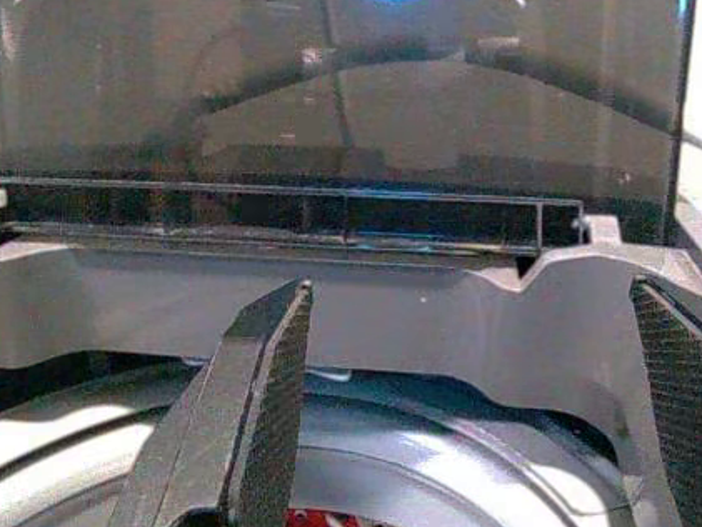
Find the depth of the spot at 557,504.
a. 23.0cm
b. 35.9cm
b
Find the depth of the spot at 134,22.
a. 9.1cm
b. 22.6cm
c. 14.4cm
d. 35.6cm
d
The spot at 25,396 vs the spot at 417,260: is the first one nearer the camera?
a. Yes
b. No
b
Is distance camera to the lid hinge at 270,212 smaller than 15cm?
a. No
b. Yes
a
Please report the distance between the lens and the spot at 534,486.
a. 37.9cm
b. 75.7cm
c. 19.0cm
d. 151.1cm
a
Between the lid hinge at 270,212 and the spot at 557,504, what's the distance?
a. 21.8cm
b. 15.4cm
a
